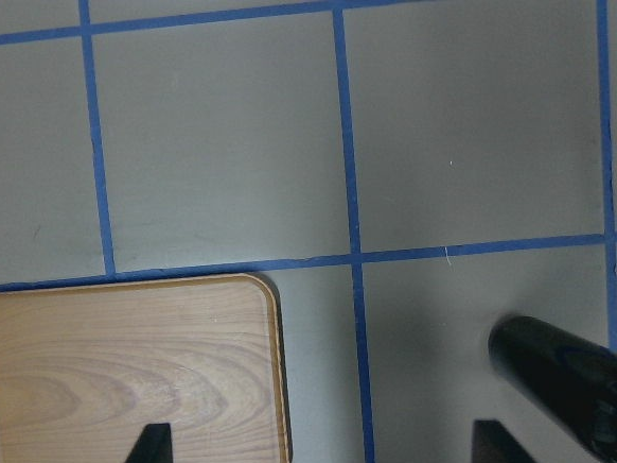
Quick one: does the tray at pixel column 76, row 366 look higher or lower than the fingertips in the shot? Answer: higher
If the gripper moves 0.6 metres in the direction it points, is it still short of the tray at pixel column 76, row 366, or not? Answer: no
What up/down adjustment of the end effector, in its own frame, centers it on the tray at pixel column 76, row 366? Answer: 0.089 metres down
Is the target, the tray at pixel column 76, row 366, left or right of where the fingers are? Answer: left
